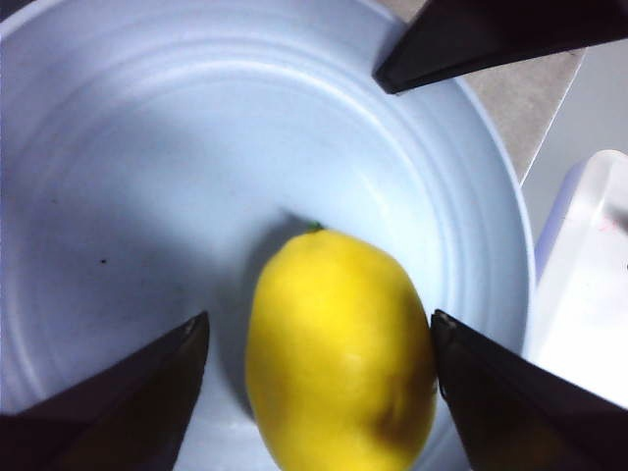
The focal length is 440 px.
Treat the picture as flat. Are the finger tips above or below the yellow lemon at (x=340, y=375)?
Above.
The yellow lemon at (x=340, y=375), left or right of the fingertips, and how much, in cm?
Right 0.5 cm.
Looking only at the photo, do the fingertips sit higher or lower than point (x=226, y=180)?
Lower.
